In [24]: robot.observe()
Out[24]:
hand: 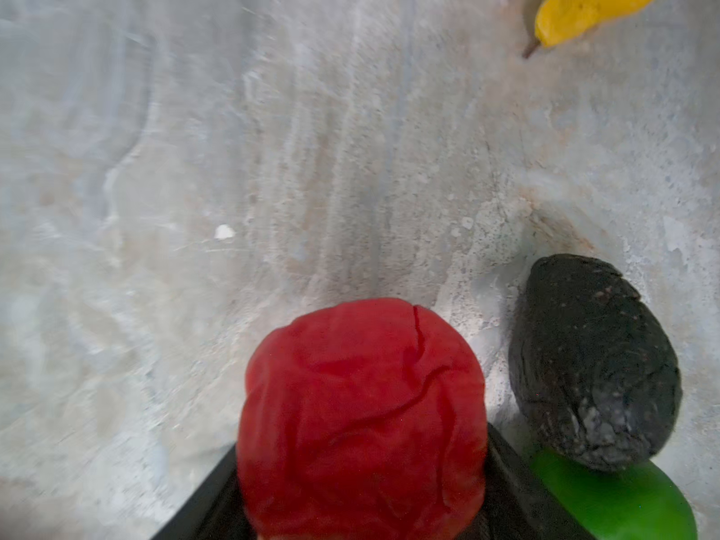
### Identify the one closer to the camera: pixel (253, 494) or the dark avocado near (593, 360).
Pixel (253, 494).

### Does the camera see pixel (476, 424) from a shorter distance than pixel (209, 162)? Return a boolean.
True

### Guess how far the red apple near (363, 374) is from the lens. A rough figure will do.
7 cm.

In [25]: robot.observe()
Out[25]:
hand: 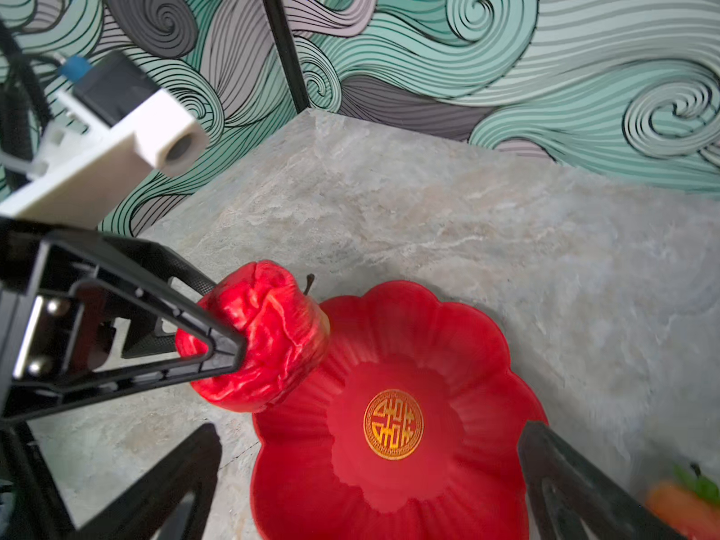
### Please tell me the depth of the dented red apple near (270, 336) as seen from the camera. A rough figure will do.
15 cm.

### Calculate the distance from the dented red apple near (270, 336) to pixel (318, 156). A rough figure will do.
54 cm.

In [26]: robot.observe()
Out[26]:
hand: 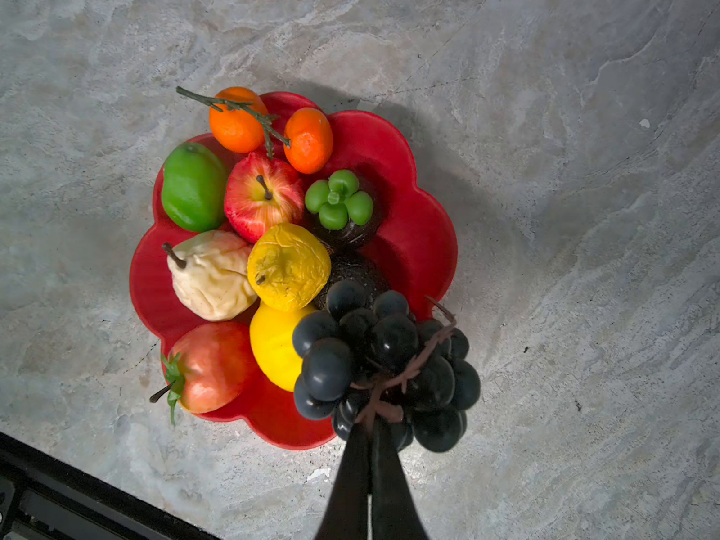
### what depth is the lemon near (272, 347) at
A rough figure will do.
22 cm.

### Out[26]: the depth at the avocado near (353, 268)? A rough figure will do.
23 cm.

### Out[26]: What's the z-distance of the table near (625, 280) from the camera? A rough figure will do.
25 cm.

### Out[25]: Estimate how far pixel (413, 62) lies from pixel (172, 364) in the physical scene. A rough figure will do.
62 cm.

